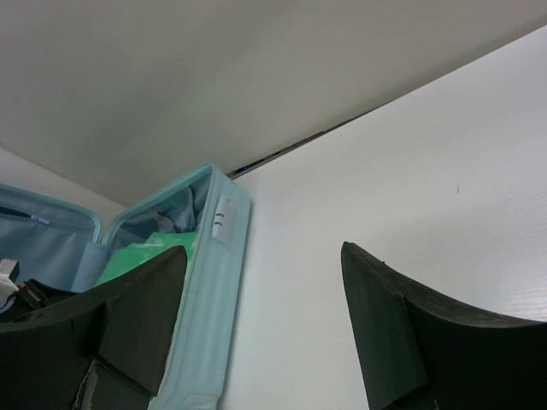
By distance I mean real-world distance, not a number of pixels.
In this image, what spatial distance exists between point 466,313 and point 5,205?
0.88 meters

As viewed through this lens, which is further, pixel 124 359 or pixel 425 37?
pixel 425 37

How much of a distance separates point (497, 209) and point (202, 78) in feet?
1.63

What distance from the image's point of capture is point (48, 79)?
63.2cm

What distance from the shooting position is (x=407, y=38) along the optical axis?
497mm

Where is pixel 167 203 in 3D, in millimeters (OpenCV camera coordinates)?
(-244, -9, 763)

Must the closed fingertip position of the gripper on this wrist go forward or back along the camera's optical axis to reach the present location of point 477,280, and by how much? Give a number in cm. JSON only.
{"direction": "forward", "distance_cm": 20.4}

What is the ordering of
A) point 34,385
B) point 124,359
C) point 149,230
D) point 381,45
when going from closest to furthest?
1. point 34,385
2. point 124,359
3. point 381,45
4. point 149,230

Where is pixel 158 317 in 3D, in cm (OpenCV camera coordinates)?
(-4.0, 3.7, 11.4)

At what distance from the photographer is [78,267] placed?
2.547ft

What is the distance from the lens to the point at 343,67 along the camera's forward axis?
54.9cm

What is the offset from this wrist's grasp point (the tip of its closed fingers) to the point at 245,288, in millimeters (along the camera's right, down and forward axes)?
(-46, 120, 435)

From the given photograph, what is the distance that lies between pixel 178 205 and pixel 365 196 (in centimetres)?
43.3

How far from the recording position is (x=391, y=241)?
0.44 m

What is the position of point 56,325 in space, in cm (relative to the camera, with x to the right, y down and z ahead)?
(-4.2, 2.3, 6.5)

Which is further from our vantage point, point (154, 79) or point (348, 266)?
point (154, 79)

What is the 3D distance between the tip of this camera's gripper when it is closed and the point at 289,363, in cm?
36.3

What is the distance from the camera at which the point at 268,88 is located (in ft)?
1.97

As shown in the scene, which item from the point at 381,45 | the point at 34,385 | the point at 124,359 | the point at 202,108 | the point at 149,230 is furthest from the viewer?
the point at 149,230

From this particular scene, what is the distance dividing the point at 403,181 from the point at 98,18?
0.53 m

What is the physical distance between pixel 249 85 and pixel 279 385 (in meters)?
0.48

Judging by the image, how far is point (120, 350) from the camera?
8.7 cm

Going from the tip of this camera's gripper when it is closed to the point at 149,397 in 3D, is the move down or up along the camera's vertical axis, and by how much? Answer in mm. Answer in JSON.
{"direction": "down", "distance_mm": 41}

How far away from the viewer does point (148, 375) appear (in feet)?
0.34

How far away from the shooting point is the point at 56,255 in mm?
757

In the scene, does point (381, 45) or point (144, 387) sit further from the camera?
point (381, 45)

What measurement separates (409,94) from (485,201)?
25.0cm
